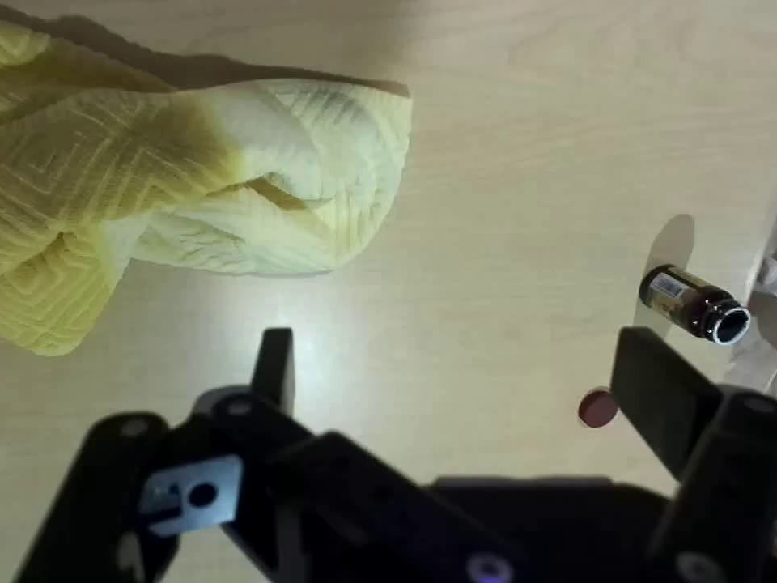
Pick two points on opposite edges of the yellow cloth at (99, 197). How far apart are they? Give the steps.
True size: about 20.7 cm
Edge pixels: (68, 352), (131, 42)
Apparent size = sqrt((131 - 68)^2 + (352 - 42)^2) = 316 px
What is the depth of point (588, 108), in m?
0.479
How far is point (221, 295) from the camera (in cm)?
46.3
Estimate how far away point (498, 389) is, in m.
0.577
